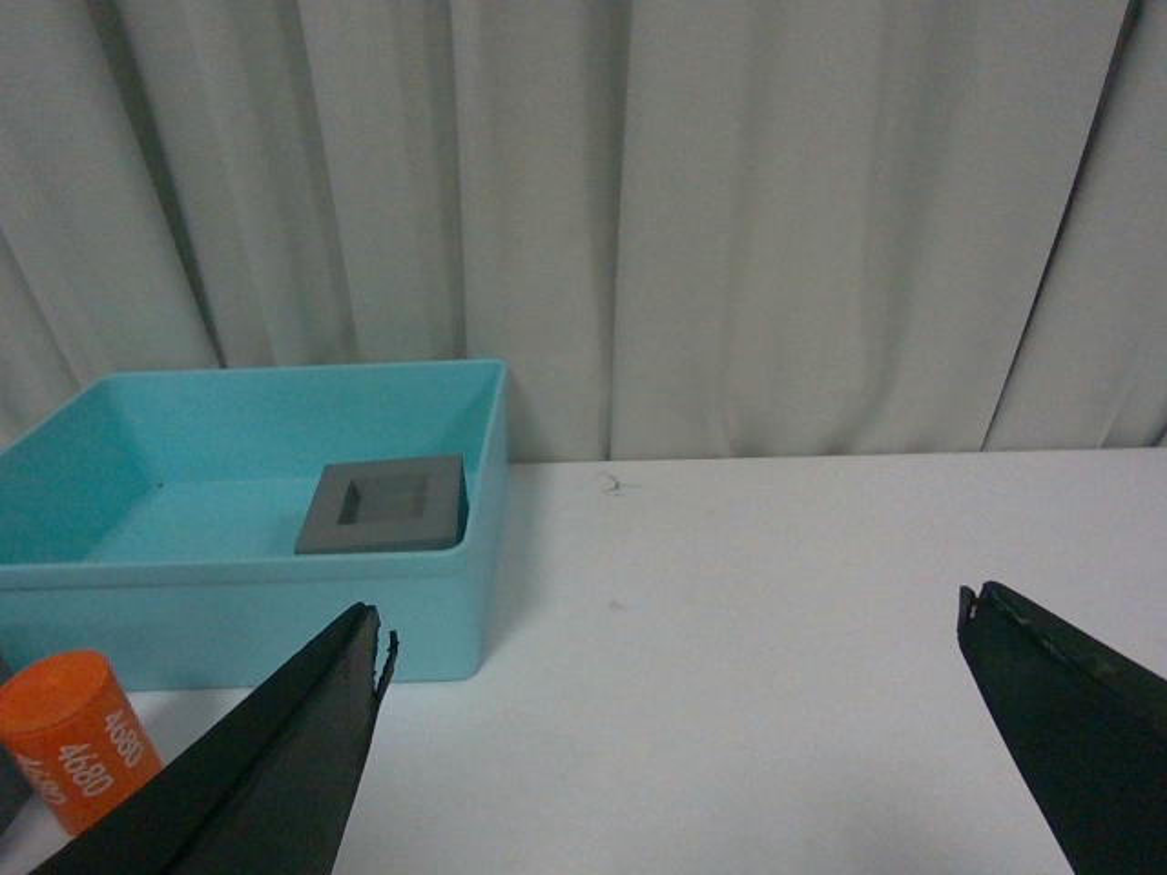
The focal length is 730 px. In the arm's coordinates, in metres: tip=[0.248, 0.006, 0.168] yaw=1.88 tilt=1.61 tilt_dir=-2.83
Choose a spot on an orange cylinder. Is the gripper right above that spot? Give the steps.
Orange cylinder: at (70, 730)
Going straight down, the gripper lands: below the image
Error right in the image ≈ -0.237 m
Error up in the image ≈ 0.139 m
Image right, in the arm's axes = (cos(yaw), sin(yaw)) = (cos(1.88), sin(1.88)) = (-0.304, 0.953)
Image up, in the arm's axes = (-sin(yaw), cos(yaw)) = (-0.953, -0.304)
Move = error right × image right + error up × image up = -0.237 × (-0.304, 0.953) + 0.139 × (-0.953, -0.304) = (-0.060, -0.268) m
New position = tip + move = (0.248, 0.006) + (-0.060, -0.268) = (0.188, -0.262) m
Length of the move = √((-0.060)² + (-0.268)²) = 0.275 m
Lined up (within 0.02 m)? 0.275 ≥ 0.02, so no
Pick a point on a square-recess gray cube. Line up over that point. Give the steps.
Square-recess gray cube: at (383, 505)
Going straight down, the gripper lands: below the image
Error right in the image ≈ -0.140 m
Error up in the image ≈ 0.306 m
Image right, in the arm's axes = (cos(yaw), sin(yaw)) = (cos(1.88), sin(1.88)) = (-0.304, 0.953)
Image up, in the arm's axes = (-sin(yaw), cos(yaw)) = (-0.953, -0.304)
Move = error right × image right + error up × image up = -0.140 × (-0.304, 0.953) + 0.306 × (-0.953, -0.304) = (-0.249, -0.226) m
New position = tip + move = (0.248, 0.006) + (-0.249, -0.226) = (-0.001, -0.220) m
Length of the move = √((-0.249)² + (-0.226)²) = 0.336 m
Lined up to begin with (within 0.02 m)? 0.336 ≥ 0.02, so no
